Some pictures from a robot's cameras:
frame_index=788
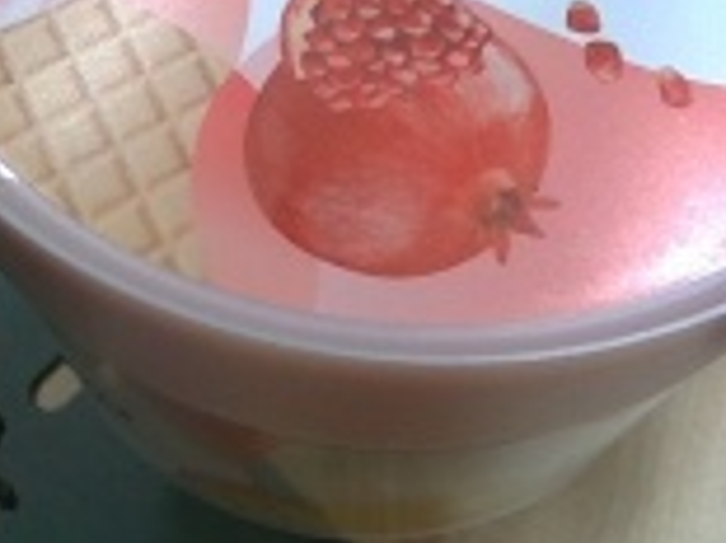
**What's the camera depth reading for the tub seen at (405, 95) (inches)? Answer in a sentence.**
The tub seen at (405, 95) appears at a camera distance of 2.7 in.

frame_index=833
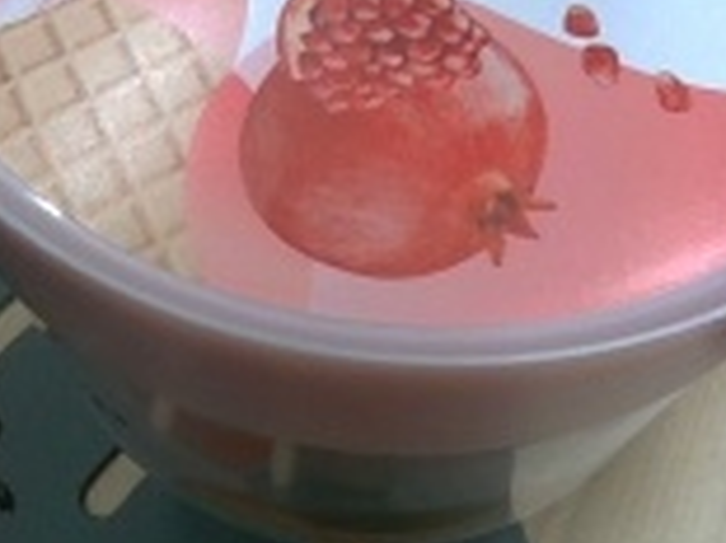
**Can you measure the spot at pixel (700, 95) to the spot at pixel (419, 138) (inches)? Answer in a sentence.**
The spot at pixel (700, 95) and the spot at pixel (419, 138) are 0.8 in apart.

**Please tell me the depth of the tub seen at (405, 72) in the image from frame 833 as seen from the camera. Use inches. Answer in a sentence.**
The camera sees the tub seen at (405, 72) in the image from frame 833 at a depth of 2.7 in.

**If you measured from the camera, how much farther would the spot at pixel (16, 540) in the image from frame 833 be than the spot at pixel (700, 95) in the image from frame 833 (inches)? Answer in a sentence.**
The depth offset of the spot at pixel (16, 540) in the image from frame 833 relative to the spot at pixel (700, 95) in the image from frame 833 is 4.6 in.

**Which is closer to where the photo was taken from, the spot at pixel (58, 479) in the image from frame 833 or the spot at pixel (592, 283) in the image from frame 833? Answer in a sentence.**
Of the spot at pixel (58, 479) in the image from frame 833 and the spot at pixel (592, 283) in the image from frame 833, nearest the camera position is the spot at pixel (592, 283) in the image from frame 833.

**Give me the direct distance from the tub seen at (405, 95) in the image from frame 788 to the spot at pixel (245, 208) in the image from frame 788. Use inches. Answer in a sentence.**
Taking depth into account, the tub seen at (405, 95) in the image from frame 788 and the spot at pixel (245, 208) in the image from frame 788 are 0.5 in apart.

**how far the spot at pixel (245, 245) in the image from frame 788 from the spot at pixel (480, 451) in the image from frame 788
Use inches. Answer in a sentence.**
The estimated distance from the spot at pixel (480, 451) in the image from frame 788 to the spot at pixel (245, 245) in the image from frame 788 is 1.1 in.

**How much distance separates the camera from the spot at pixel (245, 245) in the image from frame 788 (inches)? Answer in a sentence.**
The estimated depth of the spot at pixel (245, 245) in the image from frame 788 from the camera is 2.5 in.

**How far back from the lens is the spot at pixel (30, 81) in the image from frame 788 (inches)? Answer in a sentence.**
The distance from the camera to the spot at pixel (30, 81) in the image from frame 788 is 2.7 in.

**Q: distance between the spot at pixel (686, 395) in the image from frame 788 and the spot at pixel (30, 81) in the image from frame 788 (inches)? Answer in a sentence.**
The segment joining the spot at pixel (686, 395) in the image from frame 788 and the spot at pixel (30, 81) in the image from frame 788 has a length of 6.1 in.

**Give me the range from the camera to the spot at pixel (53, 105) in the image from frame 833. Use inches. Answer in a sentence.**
The z-distance from the camera to the spot at pixel (53, 105) in the image from frame 833 is 2.6 in.

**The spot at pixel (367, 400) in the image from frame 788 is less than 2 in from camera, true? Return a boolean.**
false

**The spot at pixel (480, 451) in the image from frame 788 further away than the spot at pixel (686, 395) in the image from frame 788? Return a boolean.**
false

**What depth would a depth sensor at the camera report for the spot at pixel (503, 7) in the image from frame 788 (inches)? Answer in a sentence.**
The estimated depth of the spot at pixel (503, 7) in the image from frame 788 from the camera is 2.8 in.

